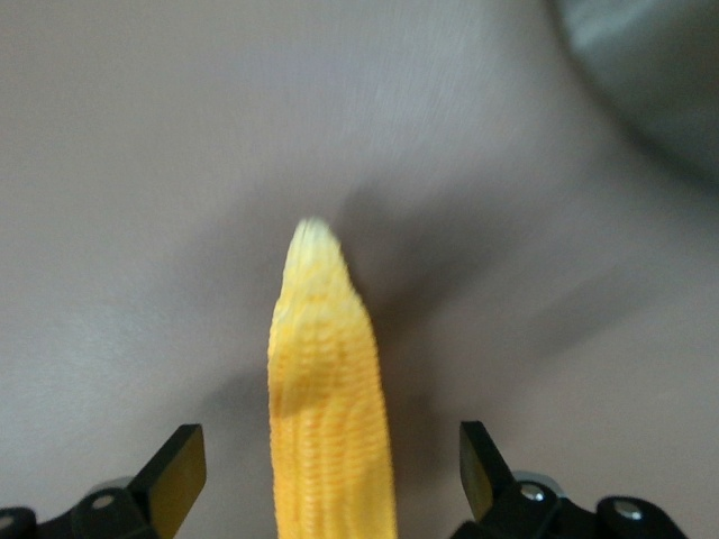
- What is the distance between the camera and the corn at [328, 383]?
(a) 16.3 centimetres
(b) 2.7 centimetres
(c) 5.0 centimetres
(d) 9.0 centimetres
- a
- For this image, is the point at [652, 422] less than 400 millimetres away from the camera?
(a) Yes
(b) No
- a
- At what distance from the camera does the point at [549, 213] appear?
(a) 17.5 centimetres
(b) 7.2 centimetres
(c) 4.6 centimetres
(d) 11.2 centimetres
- a
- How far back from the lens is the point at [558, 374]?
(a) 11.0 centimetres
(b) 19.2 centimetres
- b
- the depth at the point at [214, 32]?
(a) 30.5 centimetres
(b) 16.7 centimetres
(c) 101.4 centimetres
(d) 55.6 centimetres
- b
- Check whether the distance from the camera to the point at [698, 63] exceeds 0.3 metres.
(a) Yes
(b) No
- b
